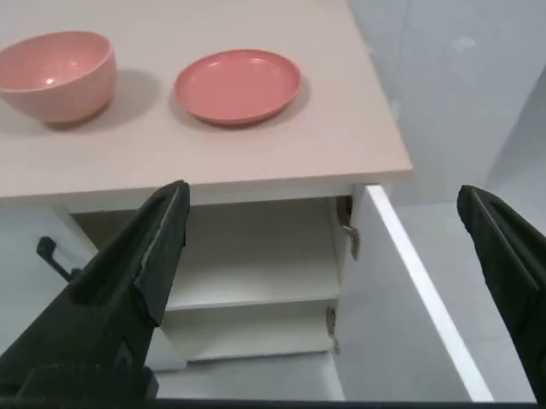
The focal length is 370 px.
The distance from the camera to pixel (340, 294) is 71 cm.
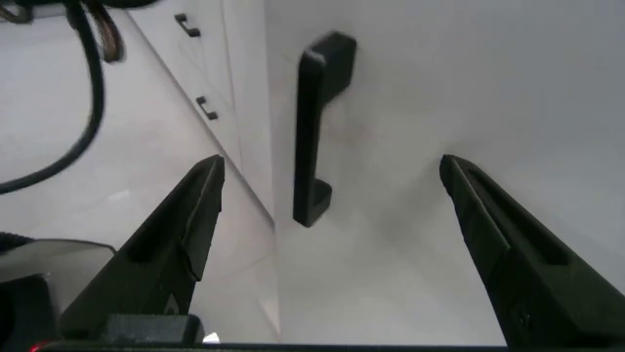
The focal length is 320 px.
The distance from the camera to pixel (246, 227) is 83 cm.
